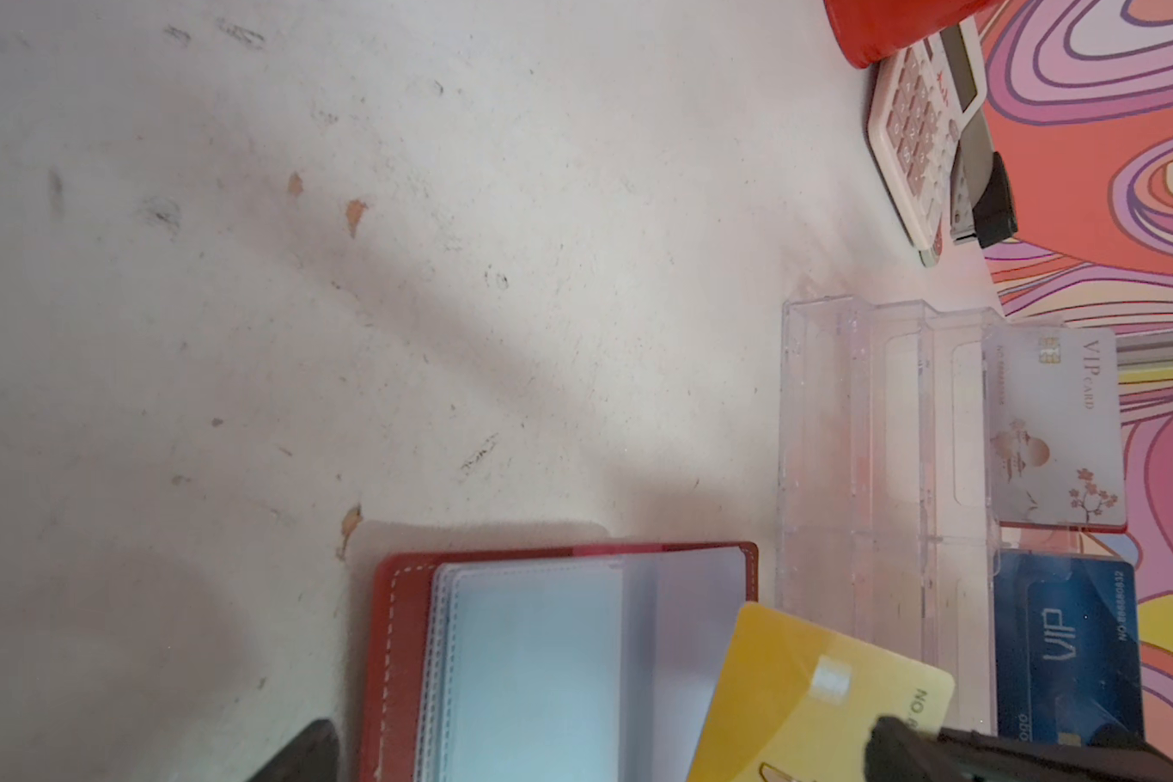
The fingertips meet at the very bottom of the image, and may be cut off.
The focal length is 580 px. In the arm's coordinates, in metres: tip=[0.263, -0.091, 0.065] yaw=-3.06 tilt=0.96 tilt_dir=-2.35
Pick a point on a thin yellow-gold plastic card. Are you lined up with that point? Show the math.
Thin yellow-gold plastic card: pixel (766, 778)
Spot straight below the gripper: (422, 684)
Gap right in the image ≈ 0.078 m
Gap up in the image ≈ -0.032 m
Image right, in the arm's axes = (cos(yaw), sin(yaw)) = (cos(-3.06), sin(-3.06)) = (-0.997, -0.082)
Image up, in the arm's axes = (-sin(yaw), cos(yaw)) = (0.082, -0.997)
Move = gap right * image right + gap up * image up = 0.078 * (-0.997, -0.082) + (-0.032) * (0.082, -0.997) = (-0.080, 0.026) m
Target = tip + move = (0.263, -0.091) + (-0.080, 0.026) = (0.183, -0.065) m
Length of the move = sqrt((-0.080)^2 + 0.026^2) = 0.084 m
Lined up (within 0.02 m)? 0.084 >= 0.02, so no
